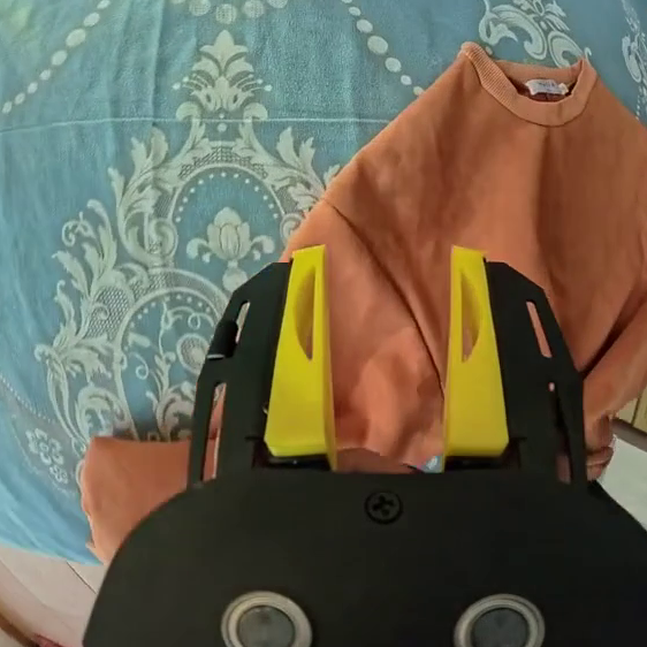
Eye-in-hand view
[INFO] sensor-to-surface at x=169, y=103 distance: 0.227 m.
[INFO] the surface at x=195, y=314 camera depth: 0.281 m.
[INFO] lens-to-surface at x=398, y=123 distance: 0.262 m.
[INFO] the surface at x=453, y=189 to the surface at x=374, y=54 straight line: 0.164 m.
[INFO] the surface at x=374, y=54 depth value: 0.247 m.
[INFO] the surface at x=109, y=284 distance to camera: 0.257 m.
